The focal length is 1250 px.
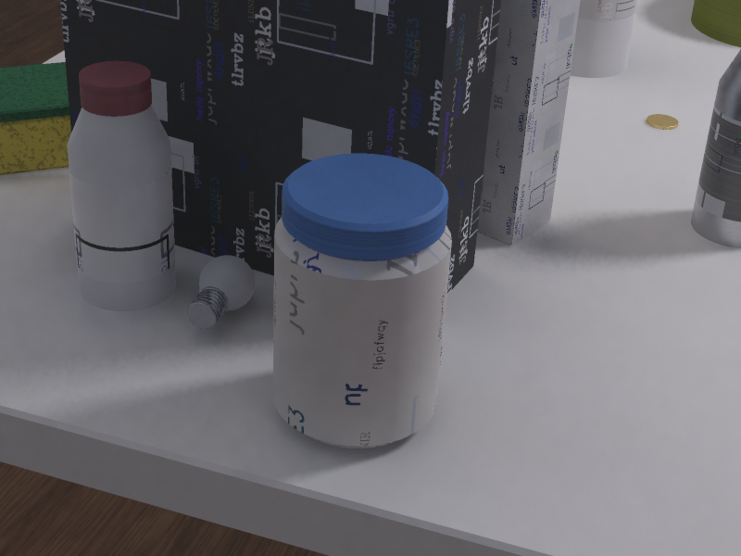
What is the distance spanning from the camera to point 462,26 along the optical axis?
510 mm

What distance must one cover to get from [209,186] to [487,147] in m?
0.138

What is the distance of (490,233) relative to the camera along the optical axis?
2.091ft

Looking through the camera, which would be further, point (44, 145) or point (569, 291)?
point (44, 145)

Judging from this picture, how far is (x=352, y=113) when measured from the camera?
534 millimetres

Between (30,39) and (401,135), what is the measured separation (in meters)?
2.729

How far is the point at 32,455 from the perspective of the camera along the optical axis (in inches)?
19.89

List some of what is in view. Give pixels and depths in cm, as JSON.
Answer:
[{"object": "bulb", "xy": [221, 290], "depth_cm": 54.8}, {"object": "jar", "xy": [359, 298], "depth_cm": 44.5}]

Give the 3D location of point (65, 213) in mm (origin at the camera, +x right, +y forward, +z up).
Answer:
(-156, 640, 33)

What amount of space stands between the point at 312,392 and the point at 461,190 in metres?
0.140

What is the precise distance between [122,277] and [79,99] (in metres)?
0.103

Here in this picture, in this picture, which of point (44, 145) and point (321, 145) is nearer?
point (321, 145)

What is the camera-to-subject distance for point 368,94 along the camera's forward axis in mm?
526

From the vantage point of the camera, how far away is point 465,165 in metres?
0.560

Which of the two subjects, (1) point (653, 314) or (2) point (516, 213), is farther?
(2) point (516, 213)

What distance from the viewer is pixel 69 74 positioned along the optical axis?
599 mm

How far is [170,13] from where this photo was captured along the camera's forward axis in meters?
0.555

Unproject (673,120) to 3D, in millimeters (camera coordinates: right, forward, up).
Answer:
(188, 775, 97)
